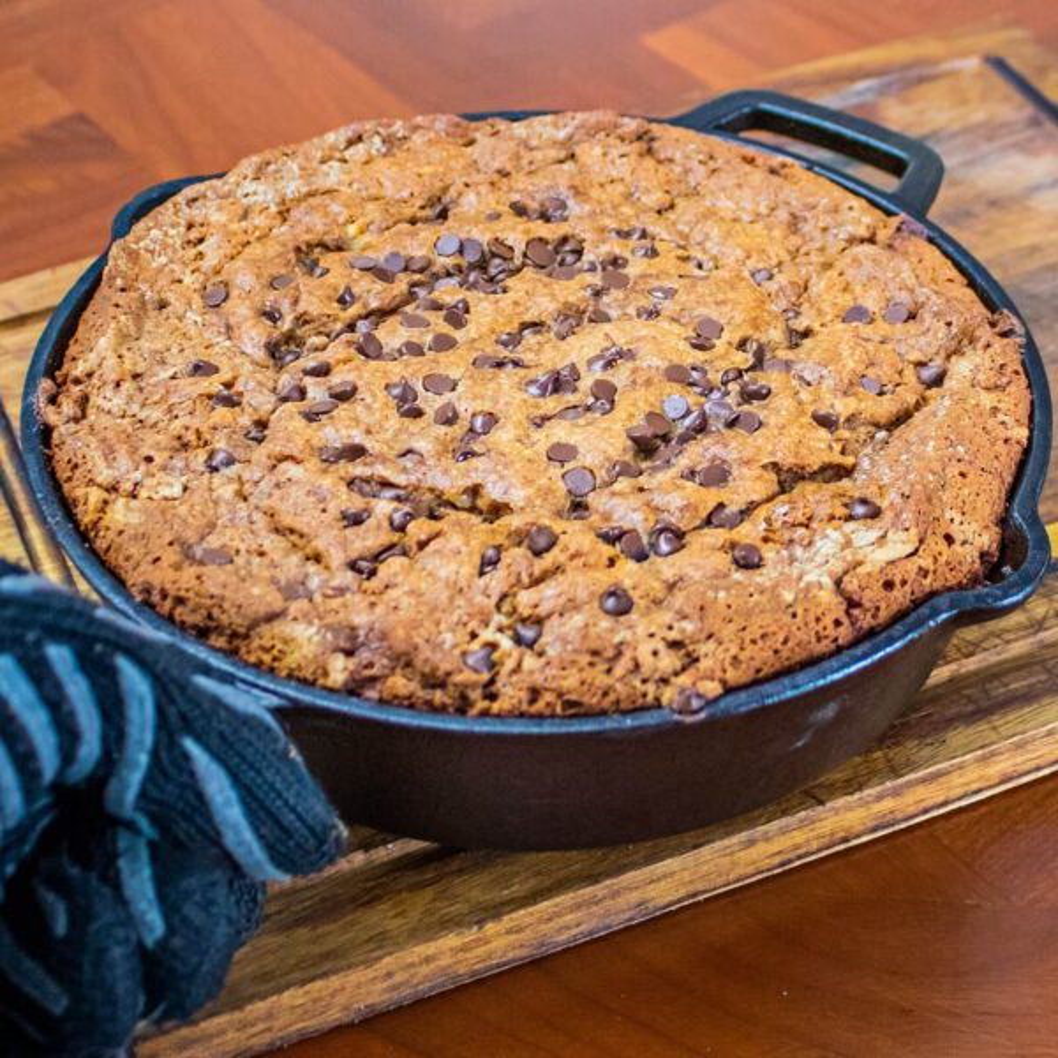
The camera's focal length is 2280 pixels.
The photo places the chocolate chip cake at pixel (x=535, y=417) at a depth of 65 centimetres.
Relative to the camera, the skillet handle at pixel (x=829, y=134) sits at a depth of 77 centimetres.
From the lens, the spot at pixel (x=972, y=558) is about 62 centimetres away.
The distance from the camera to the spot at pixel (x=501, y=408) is 65 centimetres.
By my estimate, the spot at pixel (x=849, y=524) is 62 centimetres from the camera.
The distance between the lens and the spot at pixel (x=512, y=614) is 60 centimetres.
